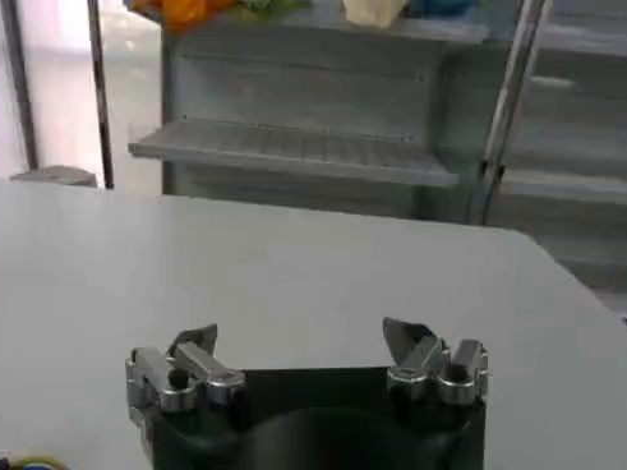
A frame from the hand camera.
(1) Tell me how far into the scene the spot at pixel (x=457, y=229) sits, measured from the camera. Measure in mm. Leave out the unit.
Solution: 626
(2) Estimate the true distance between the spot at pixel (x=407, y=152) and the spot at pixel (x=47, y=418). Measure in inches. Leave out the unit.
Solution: 49.1
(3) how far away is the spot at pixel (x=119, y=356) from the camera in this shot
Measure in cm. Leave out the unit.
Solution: 30.7
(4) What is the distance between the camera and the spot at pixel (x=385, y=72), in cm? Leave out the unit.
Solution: 139.6
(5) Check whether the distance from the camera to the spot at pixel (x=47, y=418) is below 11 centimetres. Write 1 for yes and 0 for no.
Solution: 0
